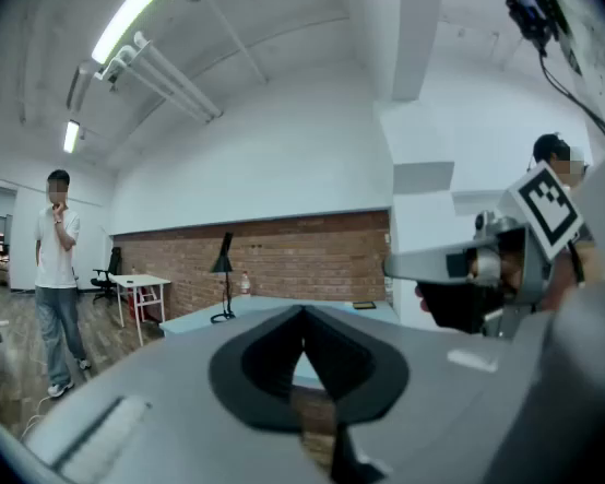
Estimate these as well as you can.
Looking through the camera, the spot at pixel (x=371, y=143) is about 41.6 inches away.
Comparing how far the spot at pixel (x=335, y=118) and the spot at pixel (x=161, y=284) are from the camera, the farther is the spot at pixel (x=161, y=284).
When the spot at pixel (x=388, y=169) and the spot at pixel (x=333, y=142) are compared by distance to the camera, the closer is the spot at pixel (x=388, y=169).
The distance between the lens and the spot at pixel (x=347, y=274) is 47.5 inches.
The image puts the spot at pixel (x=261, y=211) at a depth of 50.5 inches.
